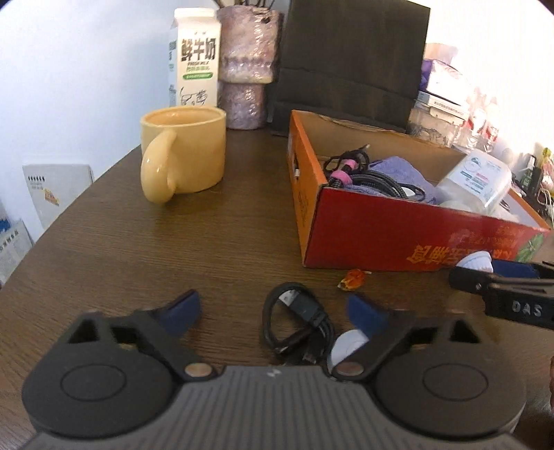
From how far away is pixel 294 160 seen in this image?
280mm

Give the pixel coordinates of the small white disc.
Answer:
(348, 347)

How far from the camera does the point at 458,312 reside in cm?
17.3

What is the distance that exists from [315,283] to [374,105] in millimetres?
383

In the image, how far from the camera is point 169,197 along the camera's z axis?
0.229 m

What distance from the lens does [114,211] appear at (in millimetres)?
228

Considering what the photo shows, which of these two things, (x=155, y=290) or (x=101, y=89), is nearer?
(x=155, y=290)

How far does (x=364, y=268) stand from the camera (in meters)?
0.199

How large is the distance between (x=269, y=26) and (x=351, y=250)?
0.404 meters

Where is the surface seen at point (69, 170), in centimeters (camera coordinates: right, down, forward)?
(-69.0, -20.3, 64.2)

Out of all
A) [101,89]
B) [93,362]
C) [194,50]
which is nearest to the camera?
[93,362]

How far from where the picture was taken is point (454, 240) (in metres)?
0.175

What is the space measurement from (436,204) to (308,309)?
183mm

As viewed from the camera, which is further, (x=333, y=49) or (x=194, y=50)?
(x=333, y=49)

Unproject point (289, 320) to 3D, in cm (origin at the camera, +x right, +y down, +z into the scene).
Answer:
(0.9, 5.8, 16.1)

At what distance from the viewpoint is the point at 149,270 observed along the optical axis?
0.583 ft

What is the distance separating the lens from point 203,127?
22.8cm

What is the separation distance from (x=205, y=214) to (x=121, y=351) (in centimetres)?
19.1
